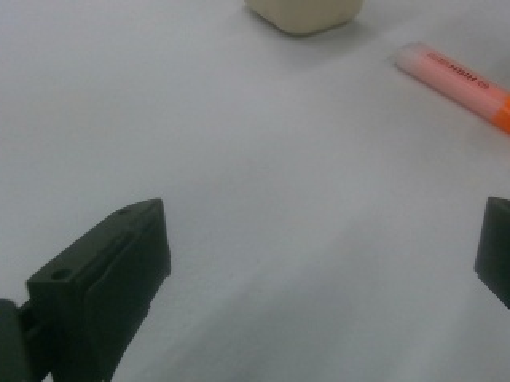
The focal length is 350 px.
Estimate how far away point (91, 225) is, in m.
0.152
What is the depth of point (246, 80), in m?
0.228
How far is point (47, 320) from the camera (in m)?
0.058
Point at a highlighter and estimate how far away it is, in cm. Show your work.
Location: (477, 94)
Endpoints: (473, 112), (490, 83)
Apparent size = √((490 - 473)² + (112 - 83)²) = 34 px
Real size ≈ 2.1 cm
Distance from the camera = focal length × real size / apparent size = 350 × 2.1 / 34 = 21.6 cm
